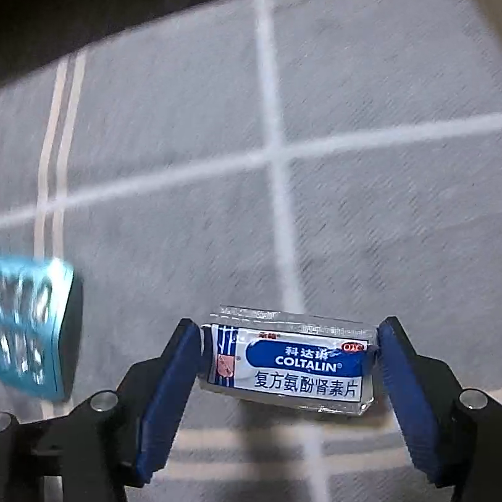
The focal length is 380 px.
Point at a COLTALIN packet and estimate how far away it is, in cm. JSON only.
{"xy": [294, 365], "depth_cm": 11.1}
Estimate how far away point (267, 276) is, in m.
0.150
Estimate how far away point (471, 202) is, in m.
0.144
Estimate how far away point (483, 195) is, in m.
0.144
